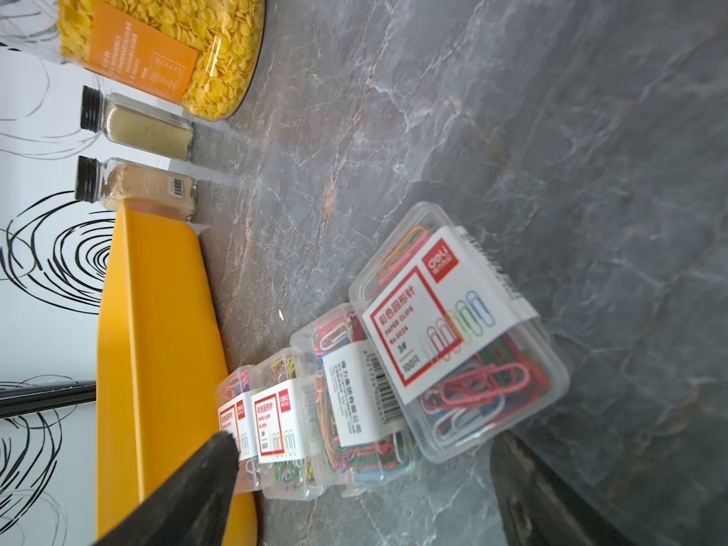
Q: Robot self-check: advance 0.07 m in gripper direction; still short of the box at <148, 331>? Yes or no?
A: yes
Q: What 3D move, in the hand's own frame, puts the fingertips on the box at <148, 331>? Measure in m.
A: left 0.166 m, then down 0.054 m, then forward 0.126 m
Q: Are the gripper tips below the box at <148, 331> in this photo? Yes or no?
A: yes
